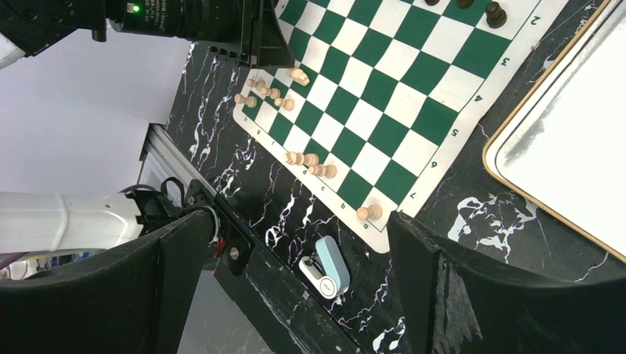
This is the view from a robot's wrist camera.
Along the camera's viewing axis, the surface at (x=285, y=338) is 45 cm out.
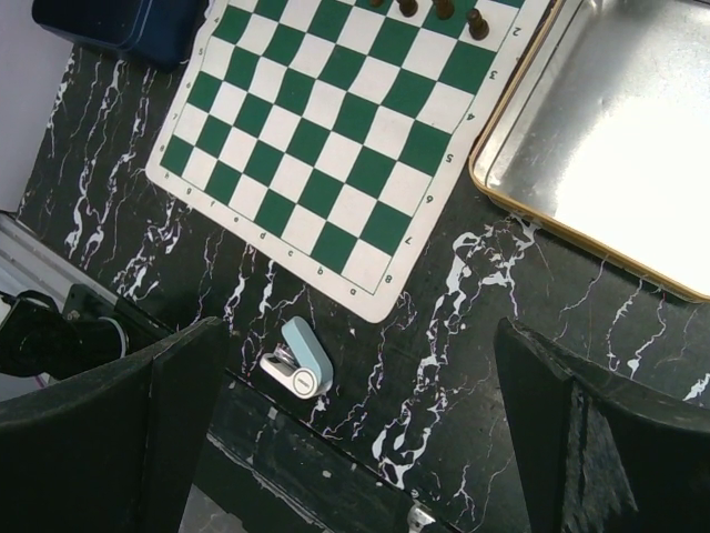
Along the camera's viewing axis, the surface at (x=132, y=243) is 55 cm out.
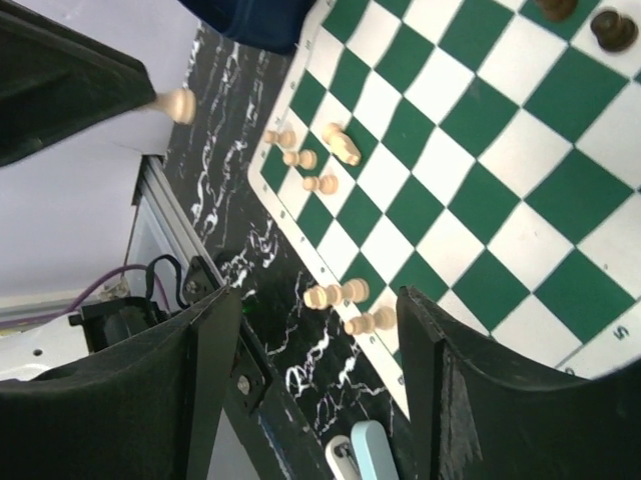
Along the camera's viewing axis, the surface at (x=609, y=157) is 20 cm out.
